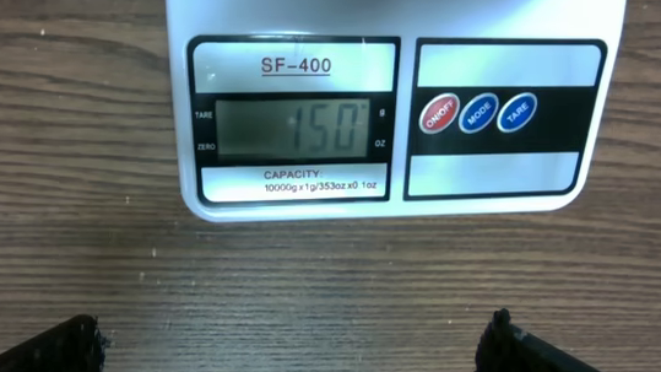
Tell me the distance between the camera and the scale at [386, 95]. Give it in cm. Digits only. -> 13.4
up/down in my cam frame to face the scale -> up
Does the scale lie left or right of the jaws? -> right
